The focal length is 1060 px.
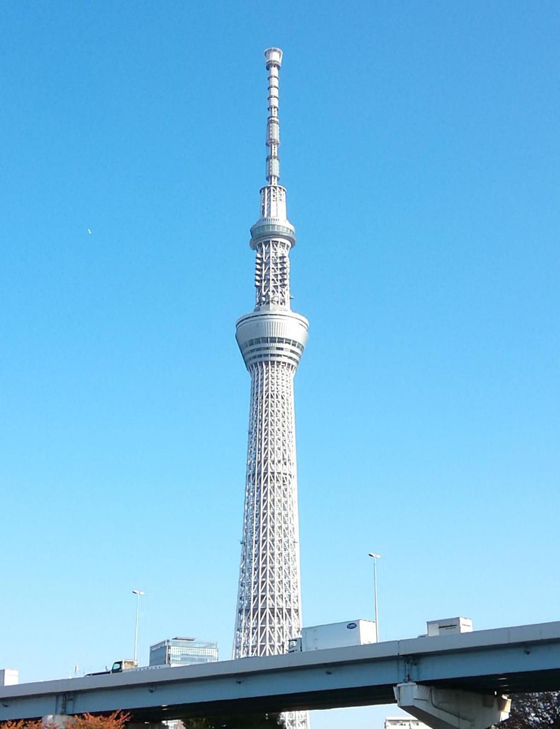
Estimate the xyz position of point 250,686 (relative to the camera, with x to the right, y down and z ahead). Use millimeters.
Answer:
(-1999, 21608, 70812)

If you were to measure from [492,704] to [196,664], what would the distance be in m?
20.9

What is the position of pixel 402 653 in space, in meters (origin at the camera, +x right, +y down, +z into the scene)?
(7.28, 17.20, 62.88)

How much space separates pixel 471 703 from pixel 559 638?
15894mm

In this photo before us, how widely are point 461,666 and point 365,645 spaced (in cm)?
631

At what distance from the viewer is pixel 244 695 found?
233 ft

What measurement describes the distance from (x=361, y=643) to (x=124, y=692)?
2004 centimetres

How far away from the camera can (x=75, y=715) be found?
79.6 meters

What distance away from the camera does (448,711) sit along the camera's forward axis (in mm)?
66938

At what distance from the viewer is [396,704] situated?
6600 centimetres

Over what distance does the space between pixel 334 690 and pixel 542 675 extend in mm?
13837

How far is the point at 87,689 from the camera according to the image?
7862 cm

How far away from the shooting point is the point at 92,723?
229ft

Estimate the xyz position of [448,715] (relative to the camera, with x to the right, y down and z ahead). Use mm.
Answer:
(10644, 22187, 66812)

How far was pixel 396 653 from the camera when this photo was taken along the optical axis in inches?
2486

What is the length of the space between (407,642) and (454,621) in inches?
127

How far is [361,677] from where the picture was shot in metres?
65.8

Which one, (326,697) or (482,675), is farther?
(326,697)

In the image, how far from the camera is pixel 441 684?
65.9 m

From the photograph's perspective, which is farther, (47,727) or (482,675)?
(47,727)

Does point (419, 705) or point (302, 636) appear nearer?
point (419, 705)
